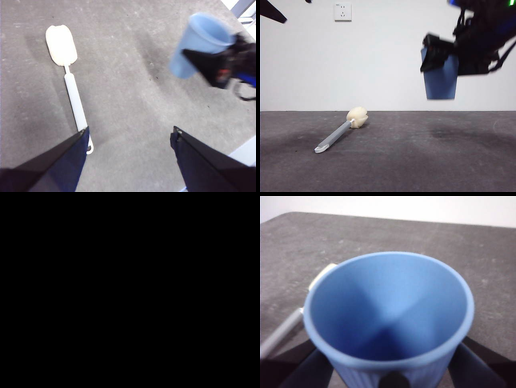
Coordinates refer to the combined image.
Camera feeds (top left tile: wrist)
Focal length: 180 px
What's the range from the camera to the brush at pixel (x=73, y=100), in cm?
36 cm
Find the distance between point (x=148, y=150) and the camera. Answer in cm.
38 cm
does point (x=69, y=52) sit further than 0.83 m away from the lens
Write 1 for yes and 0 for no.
0
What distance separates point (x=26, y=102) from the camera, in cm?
34 cm
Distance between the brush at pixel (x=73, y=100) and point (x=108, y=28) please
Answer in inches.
11 in
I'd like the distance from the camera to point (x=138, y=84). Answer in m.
0.46 m
